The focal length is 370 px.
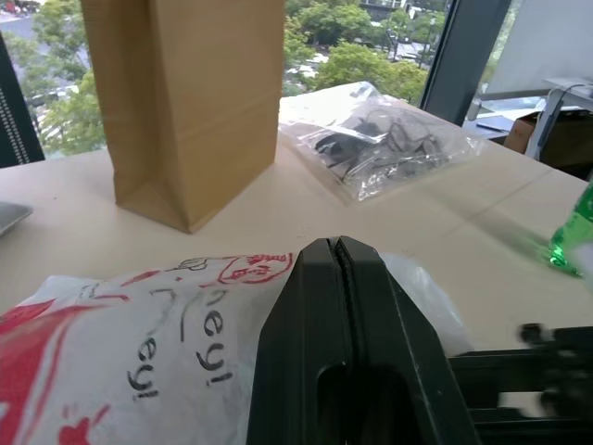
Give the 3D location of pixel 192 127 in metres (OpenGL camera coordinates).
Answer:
(-0.092, 0.086, -0.319)

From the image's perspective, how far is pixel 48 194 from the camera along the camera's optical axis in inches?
15.24

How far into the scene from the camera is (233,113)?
0.365 meters

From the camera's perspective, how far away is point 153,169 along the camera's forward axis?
0.348 m

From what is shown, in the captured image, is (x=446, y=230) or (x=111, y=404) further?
(x=446, y=230)

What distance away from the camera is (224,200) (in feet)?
1.344

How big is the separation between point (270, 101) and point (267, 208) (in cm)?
12.4

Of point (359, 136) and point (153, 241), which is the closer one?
point (153, 241)

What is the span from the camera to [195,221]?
36.9 centimetres

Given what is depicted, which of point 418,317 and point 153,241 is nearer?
point 418,317

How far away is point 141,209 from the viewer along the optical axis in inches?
14.81

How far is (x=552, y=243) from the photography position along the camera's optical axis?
40.1 centimetres

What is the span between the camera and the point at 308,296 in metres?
0.068

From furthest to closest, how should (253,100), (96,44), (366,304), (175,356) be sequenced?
(253,100) > (96,44) > (175,356) > (366,304)

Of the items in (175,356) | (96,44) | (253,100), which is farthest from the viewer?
(253,100)

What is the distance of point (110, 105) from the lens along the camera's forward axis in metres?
0.313

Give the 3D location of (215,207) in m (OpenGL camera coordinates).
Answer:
(-0.088, 0.020, -0.396)

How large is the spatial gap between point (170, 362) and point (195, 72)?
266 mm

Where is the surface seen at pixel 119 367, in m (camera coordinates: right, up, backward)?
(-0.046, -0.037, -0.093)

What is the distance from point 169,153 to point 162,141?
0.012 metres

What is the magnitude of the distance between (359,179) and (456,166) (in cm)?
17.5

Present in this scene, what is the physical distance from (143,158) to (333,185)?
0.232 metres

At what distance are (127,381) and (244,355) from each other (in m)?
0.031
